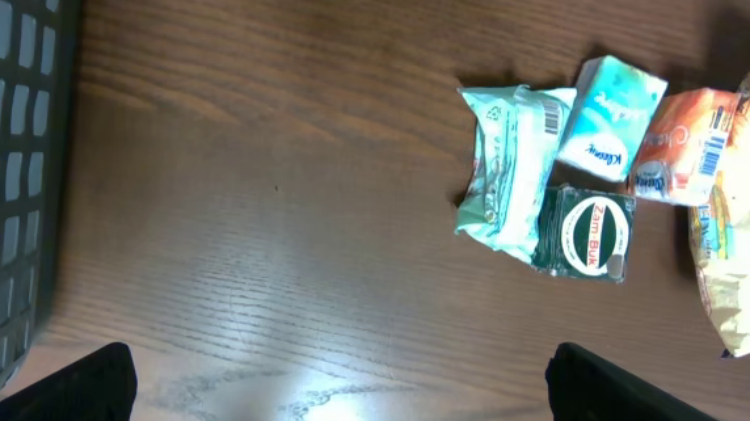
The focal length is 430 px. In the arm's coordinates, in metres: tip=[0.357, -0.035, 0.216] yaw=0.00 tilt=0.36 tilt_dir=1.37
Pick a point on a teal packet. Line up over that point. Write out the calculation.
Teal packet: at (522, 114)
Spot straight below the gripper: (313, 232)
Gap right in the image ≈ 0.136 m
Gap up in the image ≈ 0.083 m
Image right, in the arm's axes = (cos(yaw), sin(yaw)) = (cos(0.00), sin(0.00)) = (1.000, 0.000)
Image up, in the arm's axes = (-sin(yaw), cos(yaw)) = (0.000, 1.000)
Move = gap right · image right + gap up · image up = 0.136 · (1.000, 0.000) + 0.083 · (0.000, 1.000) = (0.136, 0.083) m
New position = tip + move = (0.357, -0.035) + (0.136, 0.083) = (0.493, 0.048) m
Length of the move = √(0.136² + 0.083²) = 0.159 m
Lined up already (within 0.02 m)? 0.159 ≥ 0.02, so no
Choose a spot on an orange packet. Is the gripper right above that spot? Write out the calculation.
Orange packet: at (685, 140)
Spot straight below the gripper: (313, 232)
Gap right in the image ≈ 0.241 m
Gap up in the image ≈ 0.067 m
Image right, in the arm's axes = (cos(yaw), sin(yaw)) = (cos(0.00), sin(0.00)) = (1.000, 0.000)
Image up, in the arm's axes = (-sin(yaw), cos(yaw)) = (0.000, 1.000)
Move = gap right · image right + gap up · image up = 0.241 · (1.000, 0.000) + 0.067 · (0.000, 1.000) = (0.241, 0.067) m
New position = tip + move = (0.357, -0.035) + (0.241, 0.067) = (0.598, 0.032) m
Length of the move = √(0.241² + 0.067²) = 0.250 m
Lined up (within 0.02 m)? 0.250 ≥ 0.02, so no
